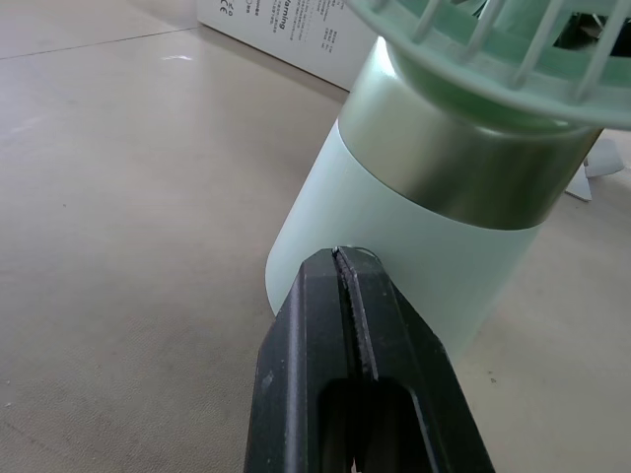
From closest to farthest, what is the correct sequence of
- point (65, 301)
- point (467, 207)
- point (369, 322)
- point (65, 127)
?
1. point (369, 322)
2. point (467, 207)
3. point (65, 301)
4. point (65, 127)

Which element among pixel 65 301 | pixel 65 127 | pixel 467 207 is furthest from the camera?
pixel 65 127

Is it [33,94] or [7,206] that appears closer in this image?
[7,206]

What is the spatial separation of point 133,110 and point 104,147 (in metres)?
0.04

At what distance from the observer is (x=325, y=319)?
0.07 meters

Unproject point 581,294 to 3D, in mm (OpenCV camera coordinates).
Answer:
(129, 29, 187)

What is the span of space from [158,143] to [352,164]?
0.12 meters

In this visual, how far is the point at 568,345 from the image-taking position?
15.7 cm

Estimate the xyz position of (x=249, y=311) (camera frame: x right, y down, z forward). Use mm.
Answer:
(-22, 25, 127)

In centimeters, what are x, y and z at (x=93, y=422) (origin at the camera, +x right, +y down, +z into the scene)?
(-5.4, 4.5, 9.2)

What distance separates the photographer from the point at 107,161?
0.16 meters

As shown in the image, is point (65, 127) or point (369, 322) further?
point (65, 127)

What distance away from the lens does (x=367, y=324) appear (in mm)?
67

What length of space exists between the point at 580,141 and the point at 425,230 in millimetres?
38

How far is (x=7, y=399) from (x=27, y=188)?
0.08 metres

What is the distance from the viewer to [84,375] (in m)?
0.10

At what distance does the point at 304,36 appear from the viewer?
28.3cm

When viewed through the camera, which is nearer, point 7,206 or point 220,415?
point 220,415

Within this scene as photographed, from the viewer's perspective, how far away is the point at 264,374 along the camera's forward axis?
65 mm

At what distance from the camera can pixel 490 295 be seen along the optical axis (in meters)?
0.11

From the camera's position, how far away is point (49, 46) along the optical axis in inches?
8.75

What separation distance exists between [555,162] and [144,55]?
251 mm

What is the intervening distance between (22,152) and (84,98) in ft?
0.18
